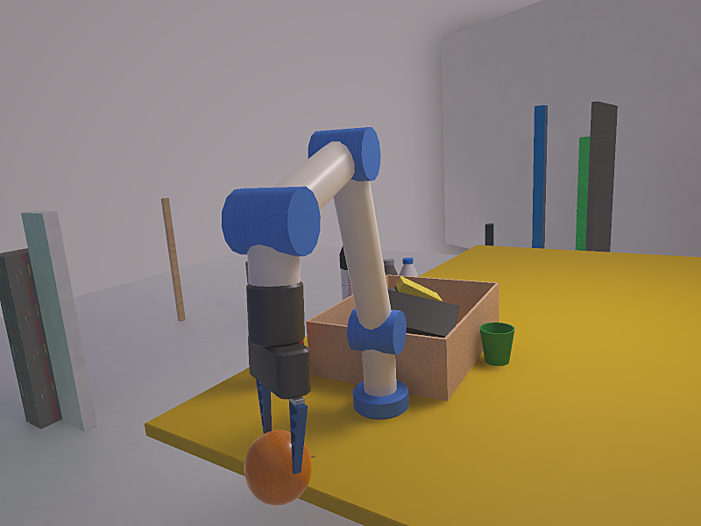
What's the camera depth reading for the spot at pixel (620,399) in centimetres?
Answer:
The camera's distance to the spot at pixel (620,399) comes out to 91.9 cm.
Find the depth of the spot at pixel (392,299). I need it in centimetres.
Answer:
The distance from the camera to the spot at pixel (392,299) is 110.6 cm.
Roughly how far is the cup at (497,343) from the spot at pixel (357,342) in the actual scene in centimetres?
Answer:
From the cup at (497,343) to the spot at pixel (357,342) it is 33.8 cm.
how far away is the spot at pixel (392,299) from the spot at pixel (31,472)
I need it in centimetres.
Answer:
The 3D distance between the spot at pixel (31,472) and the spot at pixel (392,299) comes to 204.3 cm.
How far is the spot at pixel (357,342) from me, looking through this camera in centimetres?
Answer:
Looking through the camera, the spot at pixel (357,342) is about 89.2 cm away.
